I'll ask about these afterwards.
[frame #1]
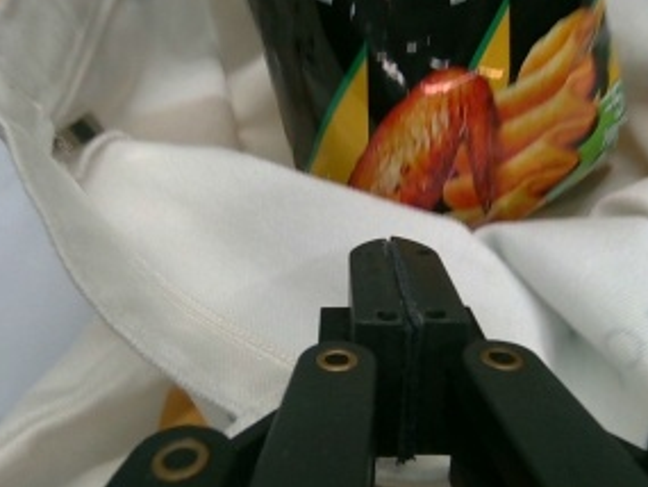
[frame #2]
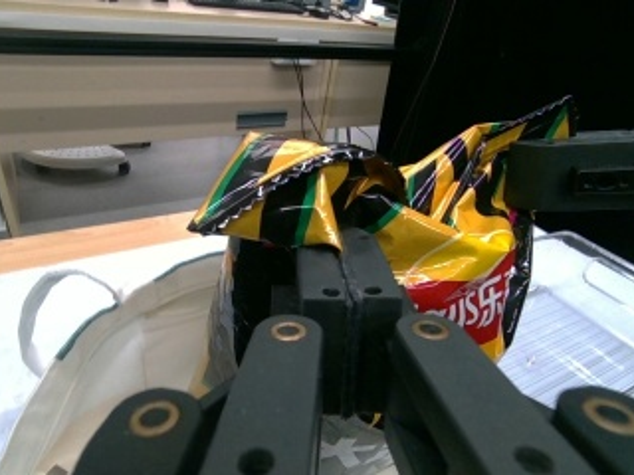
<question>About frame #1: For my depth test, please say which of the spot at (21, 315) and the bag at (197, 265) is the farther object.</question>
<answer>The spot at (21, 315)</answer>
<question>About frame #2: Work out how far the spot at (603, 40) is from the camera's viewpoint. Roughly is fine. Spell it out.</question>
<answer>One hundred sixteen centimetres</answer>
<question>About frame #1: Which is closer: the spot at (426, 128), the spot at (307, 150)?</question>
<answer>The spot at (426, 128)</answer>
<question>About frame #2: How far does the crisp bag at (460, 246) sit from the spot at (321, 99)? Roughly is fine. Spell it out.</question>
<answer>One hundred sixty-eight centimetres</answer>
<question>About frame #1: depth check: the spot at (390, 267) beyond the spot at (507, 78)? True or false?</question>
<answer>False</answer>
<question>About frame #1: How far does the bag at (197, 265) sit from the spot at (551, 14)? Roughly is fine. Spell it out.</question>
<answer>Twelve centimetres</answer>
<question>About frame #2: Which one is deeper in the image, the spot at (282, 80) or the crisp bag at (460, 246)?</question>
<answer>The spot at (282, 80)</answer>
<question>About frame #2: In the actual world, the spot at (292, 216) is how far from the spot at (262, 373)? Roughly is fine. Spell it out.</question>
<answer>Five centimetres</answer>
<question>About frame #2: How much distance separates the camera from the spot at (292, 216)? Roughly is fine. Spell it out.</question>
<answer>Ten centimetres</answer>
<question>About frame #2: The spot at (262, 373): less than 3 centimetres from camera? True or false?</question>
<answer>False</answer>
